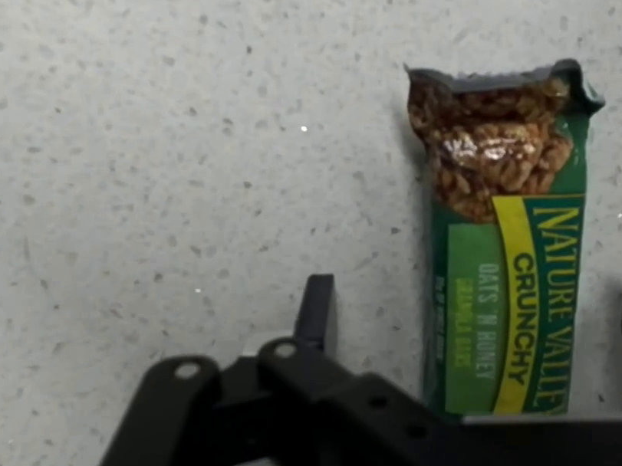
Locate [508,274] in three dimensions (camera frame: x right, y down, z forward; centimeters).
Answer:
(5.0, 1.1, 13.8)

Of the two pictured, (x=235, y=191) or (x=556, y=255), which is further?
(x=235, y=191)

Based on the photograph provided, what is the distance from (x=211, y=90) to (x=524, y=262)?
96 millimetres

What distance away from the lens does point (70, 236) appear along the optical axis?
17.1 centimetres

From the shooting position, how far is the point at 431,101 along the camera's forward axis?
0.450 feet

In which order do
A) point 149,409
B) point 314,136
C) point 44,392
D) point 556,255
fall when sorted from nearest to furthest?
point 149,409 → point 556,255 → point 314,136 → point 44,392

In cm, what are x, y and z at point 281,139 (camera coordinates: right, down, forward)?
(-0.8, -2.6, 16.0)

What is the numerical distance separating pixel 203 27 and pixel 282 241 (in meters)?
0.06

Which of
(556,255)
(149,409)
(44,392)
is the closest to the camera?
(149,409)

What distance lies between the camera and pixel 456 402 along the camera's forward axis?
146 millimetres

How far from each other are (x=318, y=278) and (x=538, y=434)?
0.252 feet

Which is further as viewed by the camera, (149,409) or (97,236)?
(97,236)

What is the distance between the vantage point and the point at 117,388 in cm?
18.1

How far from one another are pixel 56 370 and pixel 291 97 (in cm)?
11.0

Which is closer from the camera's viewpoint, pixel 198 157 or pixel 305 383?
pixel 305 383

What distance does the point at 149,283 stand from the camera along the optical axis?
0.17m

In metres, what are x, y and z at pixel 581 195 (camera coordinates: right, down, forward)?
(0.068, -0.010, 0.134)

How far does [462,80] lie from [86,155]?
4.16 inches

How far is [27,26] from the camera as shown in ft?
0.52

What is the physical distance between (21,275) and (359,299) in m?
0.10

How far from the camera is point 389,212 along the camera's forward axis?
6.36 inches

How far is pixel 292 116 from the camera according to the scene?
0.16 meters

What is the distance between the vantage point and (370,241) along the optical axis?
16.4cm
